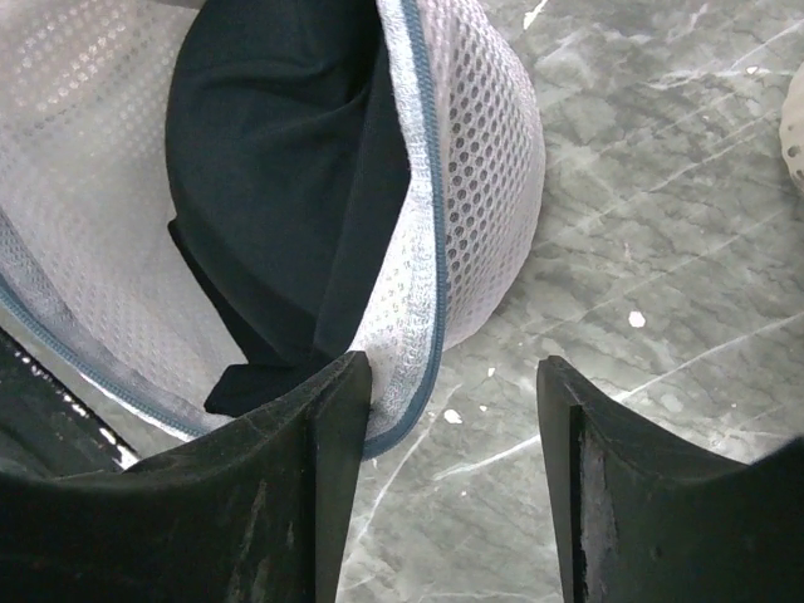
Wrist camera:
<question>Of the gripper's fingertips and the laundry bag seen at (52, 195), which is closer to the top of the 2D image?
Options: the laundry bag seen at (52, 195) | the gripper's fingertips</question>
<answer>the laundry bag seen at (52, 195)</answer>
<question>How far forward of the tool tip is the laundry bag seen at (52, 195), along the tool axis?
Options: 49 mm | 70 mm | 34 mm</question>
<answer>49 mm</answer>
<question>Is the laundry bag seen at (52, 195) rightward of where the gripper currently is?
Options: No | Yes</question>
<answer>No</answer>
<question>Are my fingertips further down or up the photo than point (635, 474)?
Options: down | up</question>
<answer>up</answer>
